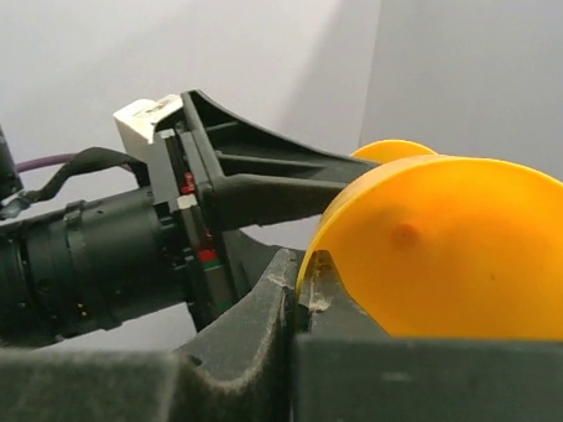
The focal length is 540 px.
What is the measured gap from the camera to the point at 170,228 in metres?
0.216

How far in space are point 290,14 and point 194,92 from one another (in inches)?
21.23

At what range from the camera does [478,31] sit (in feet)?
2.238

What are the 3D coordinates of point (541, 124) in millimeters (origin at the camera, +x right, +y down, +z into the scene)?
(312, -104, 615)

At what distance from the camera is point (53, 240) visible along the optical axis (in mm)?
228

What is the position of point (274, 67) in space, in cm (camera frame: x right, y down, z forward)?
(-0.9, -20.5, 76.3)

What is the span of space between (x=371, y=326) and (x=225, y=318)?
2.5 centimetres

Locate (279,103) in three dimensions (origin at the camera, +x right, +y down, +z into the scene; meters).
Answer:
(-0.002, -0.157, 0.783)

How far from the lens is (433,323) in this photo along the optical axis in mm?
172

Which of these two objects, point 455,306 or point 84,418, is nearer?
point 84,418

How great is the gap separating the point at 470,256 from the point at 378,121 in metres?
0.702

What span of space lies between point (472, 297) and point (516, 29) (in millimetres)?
584

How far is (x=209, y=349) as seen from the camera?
0.079 m

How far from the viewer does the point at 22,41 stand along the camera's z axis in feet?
1.998

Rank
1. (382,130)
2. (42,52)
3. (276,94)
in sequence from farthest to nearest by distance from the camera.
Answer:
(382,130) → (276,94) → (42,52)

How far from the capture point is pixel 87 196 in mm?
687

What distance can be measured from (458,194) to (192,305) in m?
0.121

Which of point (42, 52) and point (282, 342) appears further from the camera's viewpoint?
point (42, 52)

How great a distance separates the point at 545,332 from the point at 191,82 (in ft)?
2.058

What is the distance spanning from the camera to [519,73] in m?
0.637

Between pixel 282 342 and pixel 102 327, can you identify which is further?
pixel 102 327

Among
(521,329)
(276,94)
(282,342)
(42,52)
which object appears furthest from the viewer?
(276,94)

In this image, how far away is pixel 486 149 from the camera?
0.678m
